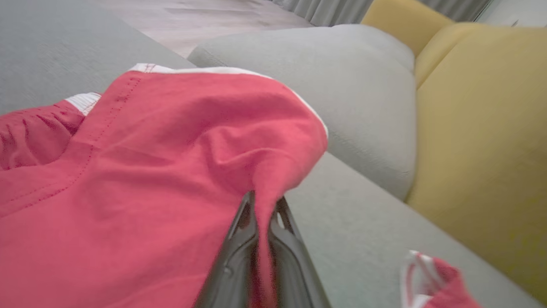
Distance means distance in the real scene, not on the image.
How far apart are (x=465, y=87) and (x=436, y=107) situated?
0.10 metres

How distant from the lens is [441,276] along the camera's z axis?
0.562 ft

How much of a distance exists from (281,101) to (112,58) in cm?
26.1

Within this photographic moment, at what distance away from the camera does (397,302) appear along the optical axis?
0.580 feet

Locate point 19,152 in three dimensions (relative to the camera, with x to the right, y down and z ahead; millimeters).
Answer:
(-121, -2, 107)

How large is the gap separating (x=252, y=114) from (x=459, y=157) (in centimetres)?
46.9

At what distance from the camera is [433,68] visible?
130.1cm

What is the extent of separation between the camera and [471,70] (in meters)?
0.72

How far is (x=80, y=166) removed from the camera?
4.52 inches

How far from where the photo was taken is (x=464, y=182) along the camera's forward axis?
1.311ft

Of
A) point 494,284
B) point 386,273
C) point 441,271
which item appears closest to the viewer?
point 441,271

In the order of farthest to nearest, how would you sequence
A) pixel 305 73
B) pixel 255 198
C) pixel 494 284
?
pixel 305 73 > pixel 494 284 > pixel 255 198

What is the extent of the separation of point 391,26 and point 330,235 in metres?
2.67

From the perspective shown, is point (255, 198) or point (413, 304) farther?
point (413, 304)

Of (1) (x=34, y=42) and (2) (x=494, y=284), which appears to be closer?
(1) (x=34, y=42)

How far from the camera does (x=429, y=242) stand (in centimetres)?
27.0

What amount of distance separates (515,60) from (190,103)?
680 mm

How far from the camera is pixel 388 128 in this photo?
0.54 metres

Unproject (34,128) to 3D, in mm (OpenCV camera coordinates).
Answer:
(-122, -14, 117)

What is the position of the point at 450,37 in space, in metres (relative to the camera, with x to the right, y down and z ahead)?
(0.927, -0.611, 1.362)

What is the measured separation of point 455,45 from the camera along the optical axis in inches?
48.16

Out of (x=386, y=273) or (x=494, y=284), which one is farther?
(x=494, y=284)

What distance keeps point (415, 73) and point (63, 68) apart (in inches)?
66.01
